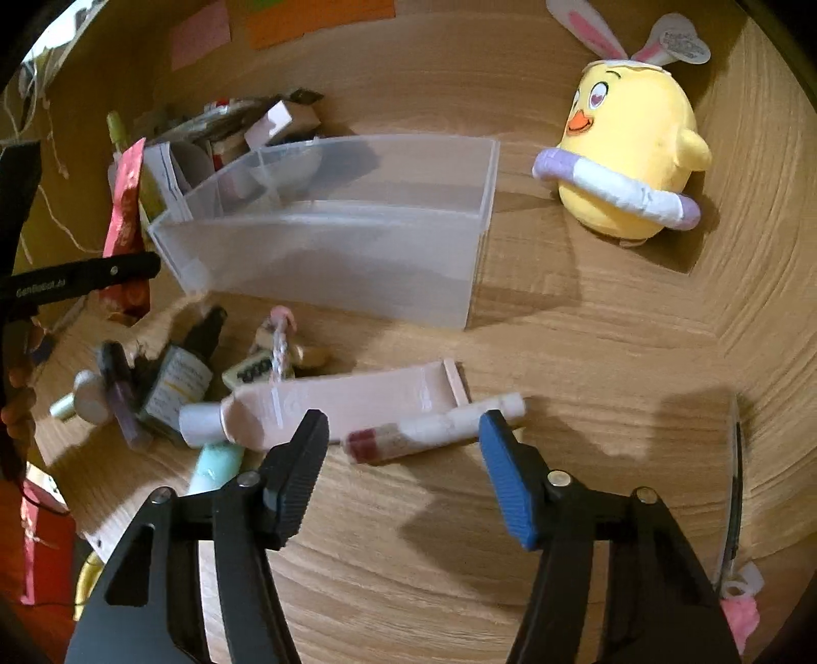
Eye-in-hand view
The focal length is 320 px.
Query: Hey, how wide's the red cap at pixel x=363, y=445 (mm)?
Result: 15 millimetres.
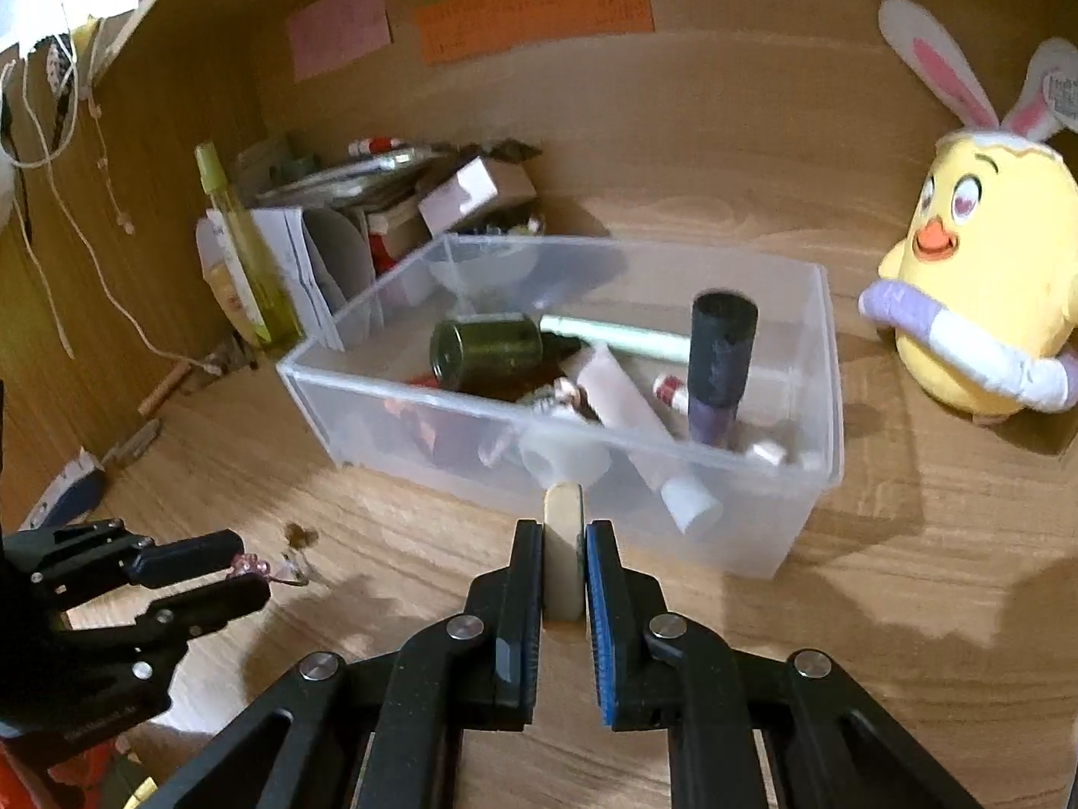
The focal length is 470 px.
Query: Hey, how wide's the dark green bottle at pixel x=490, y=350 (mm)?
Result: 37 millimetres.
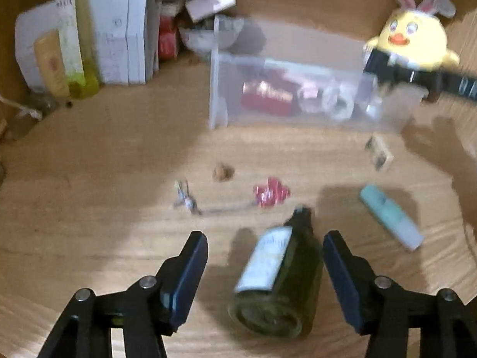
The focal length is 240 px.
Query: Hey, how wide's the red foil scrap at pixel x=270, y=191 (mm)?
Result: 20 millimetres.
